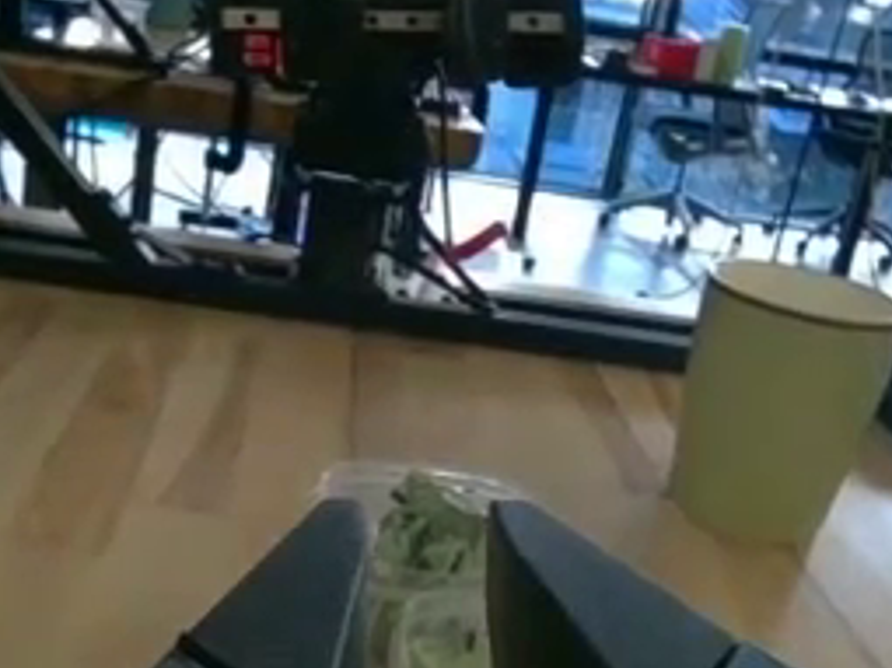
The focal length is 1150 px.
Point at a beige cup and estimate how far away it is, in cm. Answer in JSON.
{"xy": [795, 344], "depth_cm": 50.9}
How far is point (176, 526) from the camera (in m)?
0.48
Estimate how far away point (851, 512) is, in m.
0.60
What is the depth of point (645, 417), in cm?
68.4
